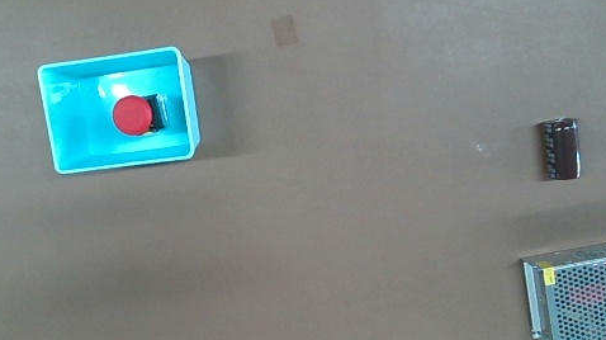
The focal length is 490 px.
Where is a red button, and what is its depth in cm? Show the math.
Location: (133, 117)
Edge pixels: (133, 95), (133, 135)
Span in pixels = 135 − 95 = 40 px
Physical span ≈ 3.8 cm
Distance = focal length × physical span ÷ span in pixels = 490 × 3.8 ÷ 40 = 46.5 cm
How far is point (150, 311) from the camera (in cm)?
58.4
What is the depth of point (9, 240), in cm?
58.4
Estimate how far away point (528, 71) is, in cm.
51.2
